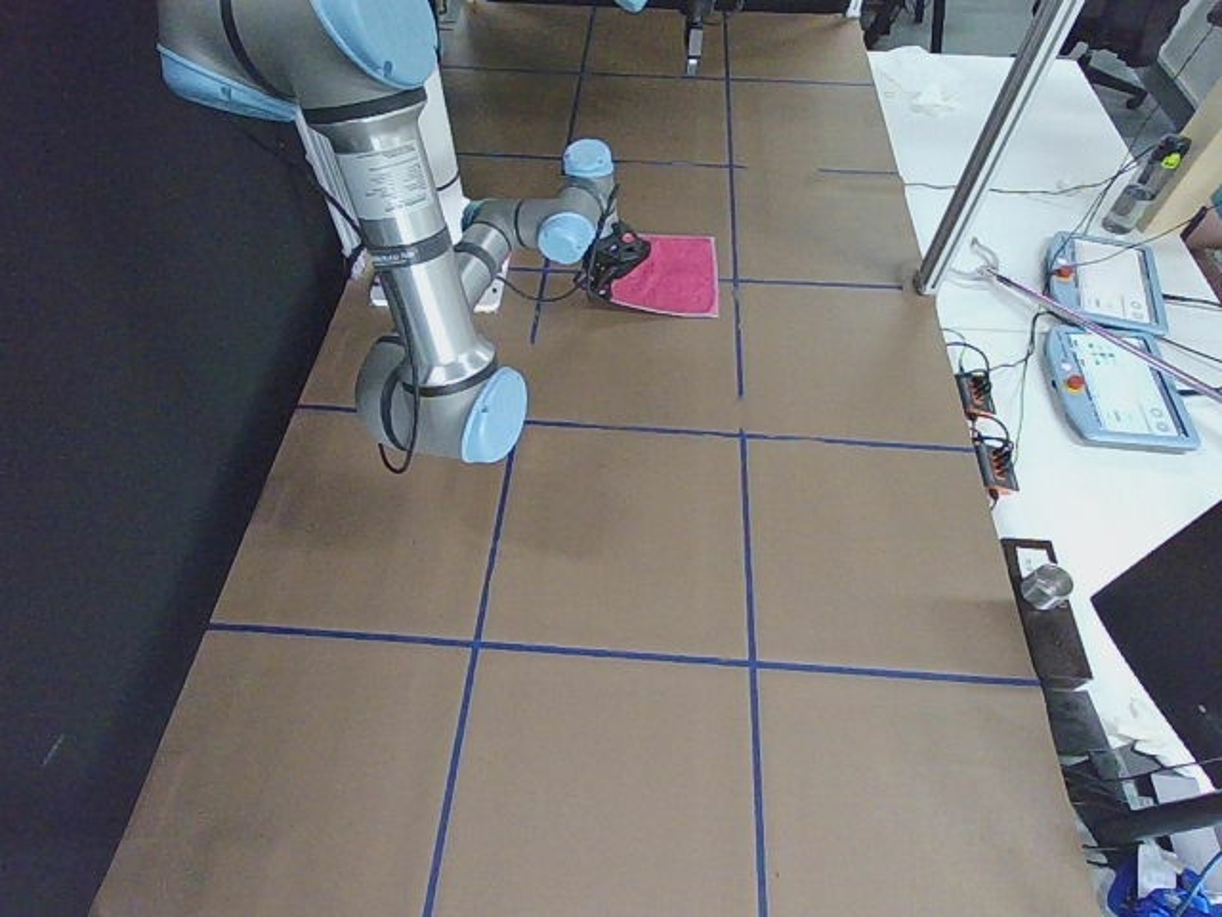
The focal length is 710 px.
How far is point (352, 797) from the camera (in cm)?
90.6
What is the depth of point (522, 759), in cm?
93.2
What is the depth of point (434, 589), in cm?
106.7
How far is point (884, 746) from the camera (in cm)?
94.2
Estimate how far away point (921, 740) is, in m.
0.946
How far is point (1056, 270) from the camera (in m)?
1.594
